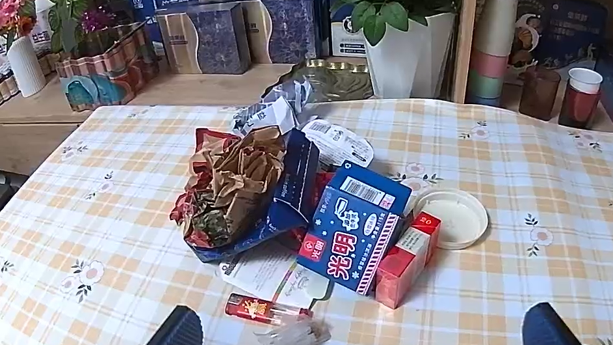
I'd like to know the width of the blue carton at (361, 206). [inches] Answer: 3.1
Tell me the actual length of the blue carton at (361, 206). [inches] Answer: 4.5
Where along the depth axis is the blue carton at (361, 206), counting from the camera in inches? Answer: 15.0
